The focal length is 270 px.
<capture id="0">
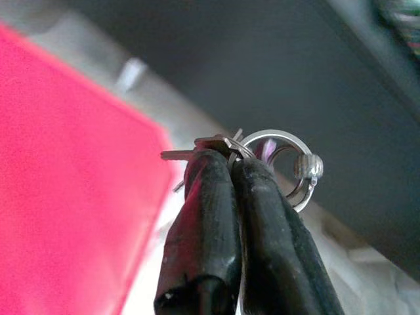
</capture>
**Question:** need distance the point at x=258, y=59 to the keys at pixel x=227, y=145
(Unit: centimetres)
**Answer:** 45.0 centimeters

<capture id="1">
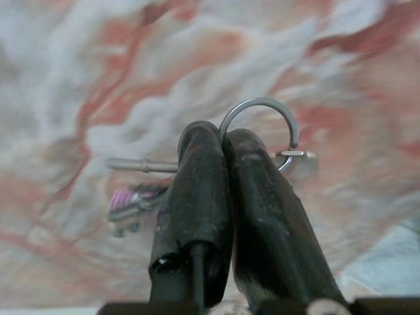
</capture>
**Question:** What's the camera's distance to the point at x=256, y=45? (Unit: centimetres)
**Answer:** 14.2 centimeters

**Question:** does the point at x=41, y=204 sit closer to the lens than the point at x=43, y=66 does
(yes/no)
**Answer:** No

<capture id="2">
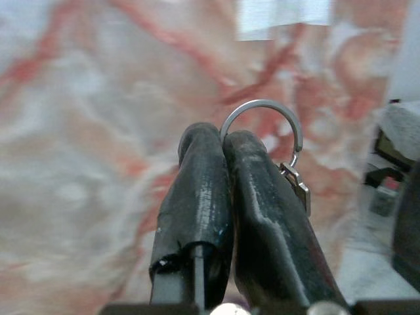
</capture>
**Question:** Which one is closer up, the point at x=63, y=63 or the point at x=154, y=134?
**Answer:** The point at x=63, y=63

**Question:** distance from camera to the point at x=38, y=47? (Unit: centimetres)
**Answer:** 19.0 centimeters

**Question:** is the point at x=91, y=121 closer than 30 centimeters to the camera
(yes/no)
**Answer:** Yes

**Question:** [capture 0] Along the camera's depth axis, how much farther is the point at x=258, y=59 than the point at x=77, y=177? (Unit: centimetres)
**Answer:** 30.9 centimeters

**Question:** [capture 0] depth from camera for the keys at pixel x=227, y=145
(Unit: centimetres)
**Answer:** 9.4 centimeters

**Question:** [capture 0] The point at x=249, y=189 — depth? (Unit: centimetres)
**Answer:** 6.9 centimeters

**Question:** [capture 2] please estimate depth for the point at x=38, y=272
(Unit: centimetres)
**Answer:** 27.2 centimeters

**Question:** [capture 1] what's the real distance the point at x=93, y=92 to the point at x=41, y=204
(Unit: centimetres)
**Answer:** 13.9 centimeters

